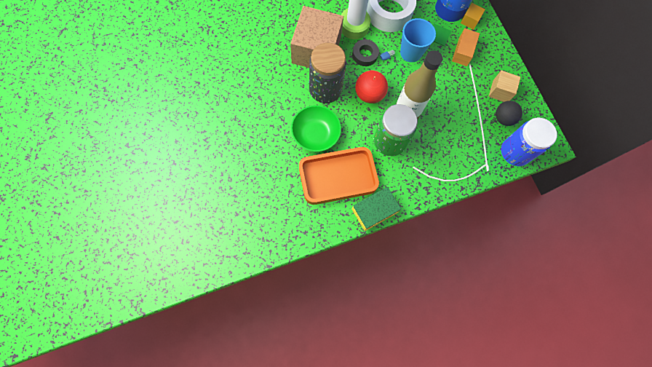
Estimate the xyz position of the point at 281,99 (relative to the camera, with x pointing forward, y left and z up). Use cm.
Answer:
(100.9, 10.1, 19.3)

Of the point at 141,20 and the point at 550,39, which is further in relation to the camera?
the point at 550,39

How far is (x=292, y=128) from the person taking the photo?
3.137 feet

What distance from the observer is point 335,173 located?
96.0 centimetres

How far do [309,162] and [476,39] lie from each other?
1.620 ft

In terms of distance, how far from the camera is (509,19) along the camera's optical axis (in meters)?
1.550

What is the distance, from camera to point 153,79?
3.304 feet

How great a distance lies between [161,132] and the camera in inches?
38.24

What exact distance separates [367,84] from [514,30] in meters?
0.877

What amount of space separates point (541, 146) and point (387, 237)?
82.4 cm

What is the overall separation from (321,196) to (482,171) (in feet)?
1.202

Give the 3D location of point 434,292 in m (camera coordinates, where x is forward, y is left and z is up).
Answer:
(1.581, -0.388, -0.391)

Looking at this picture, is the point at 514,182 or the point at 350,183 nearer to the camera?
the point at 350,183

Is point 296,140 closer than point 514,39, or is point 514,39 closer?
point 296,140

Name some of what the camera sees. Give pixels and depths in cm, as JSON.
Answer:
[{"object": "block", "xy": [504, 87], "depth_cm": 99.3}, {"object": "bowl", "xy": [316, 128], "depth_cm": 98.7}, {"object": "cup", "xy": [417, 36], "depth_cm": 104.0}]

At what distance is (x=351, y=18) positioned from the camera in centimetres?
101.4

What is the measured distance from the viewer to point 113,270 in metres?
0.881

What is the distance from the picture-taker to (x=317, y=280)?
5.159 feet
